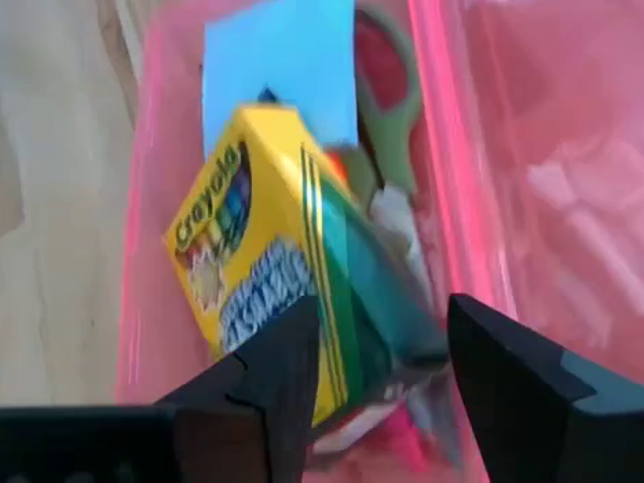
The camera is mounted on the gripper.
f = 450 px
The arm brings its fingertips to the yellow-green crayon box at x=266, y=249 by translating the gripper 3.5 cm to the left, 0.5 cm up and 2.9 cm forward.
